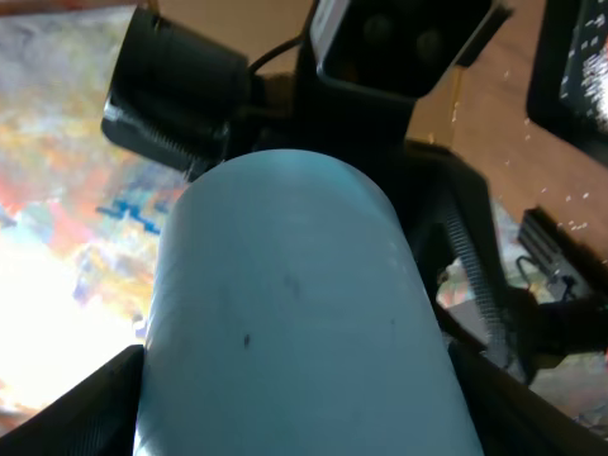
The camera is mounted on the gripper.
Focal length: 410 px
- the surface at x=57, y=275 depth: 1.04 m.
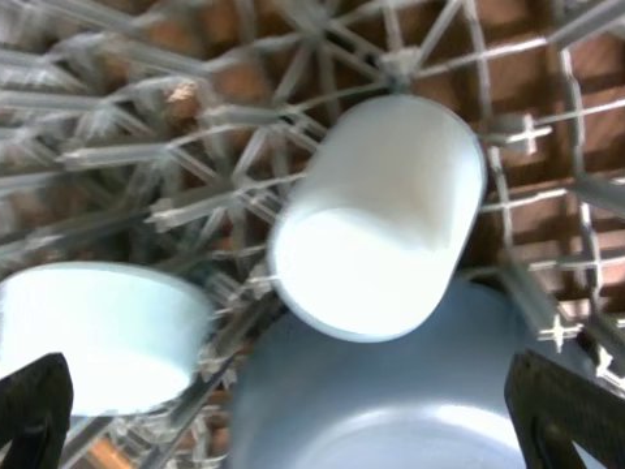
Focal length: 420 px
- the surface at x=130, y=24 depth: 0.25 m.
